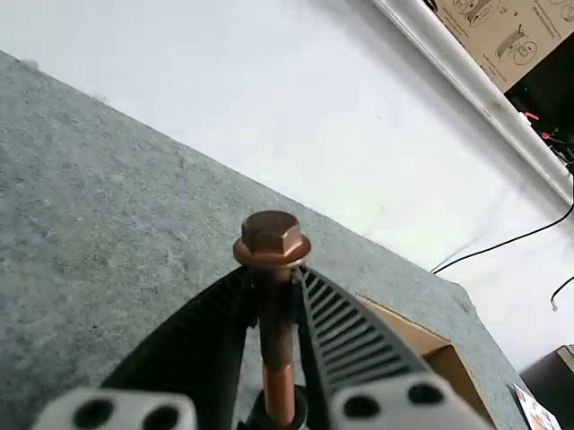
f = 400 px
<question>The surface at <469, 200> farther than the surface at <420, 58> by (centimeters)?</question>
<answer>18.8 cm</answer>
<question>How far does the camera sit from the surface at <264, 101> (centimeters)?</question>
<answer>46.4 cm</answer>
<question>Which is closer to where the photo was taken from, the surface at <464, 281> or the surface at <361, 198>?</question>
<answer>The surface at <361, 198></answer>
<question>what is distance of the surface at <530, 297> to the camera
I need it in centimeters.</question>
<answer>91.9 cm</answer>
